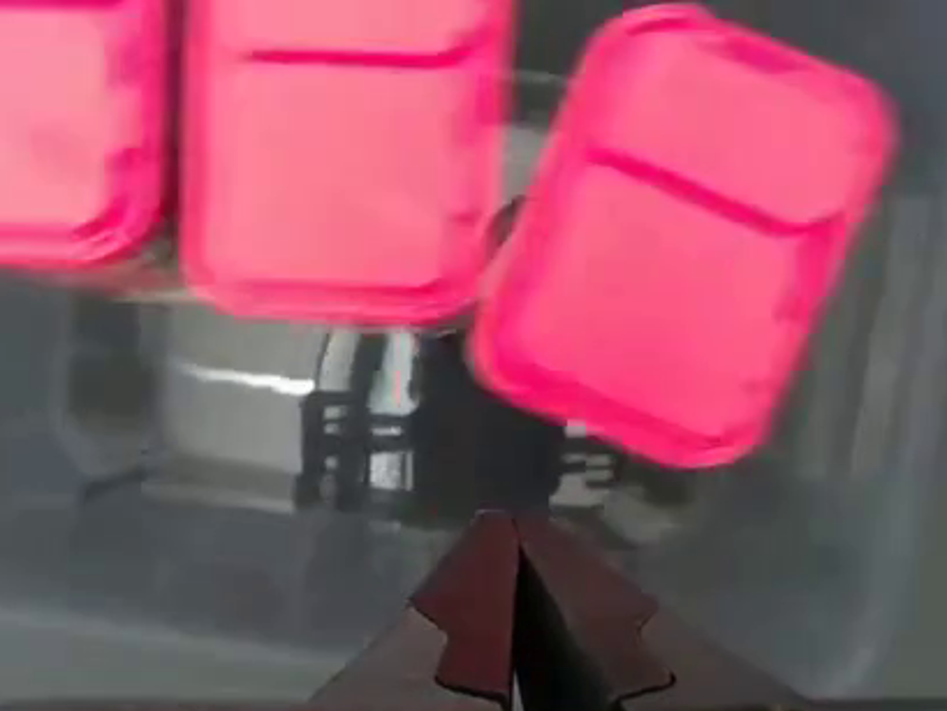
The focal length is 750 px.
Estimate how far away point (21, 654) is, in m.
0.214
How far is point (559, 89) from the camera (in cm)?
19.4
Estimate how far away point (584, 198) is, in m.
0.114
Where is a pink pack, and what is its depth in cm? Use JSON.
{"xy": [12, 93], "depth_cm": 11.4}
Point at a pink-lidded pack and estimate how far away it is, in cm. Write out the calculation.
Location: (661, 279)
Endpoints: (537, 173), (823, 299)
Size in pixels = sqrt((823 - 537)^2 + (299 - 173)^2) = 313 px
Actual size: about 4.8 cm
Distance from the camera = focal length * actual size / size in pixels = 750 * 4.8 / 313 = 11.5 cm
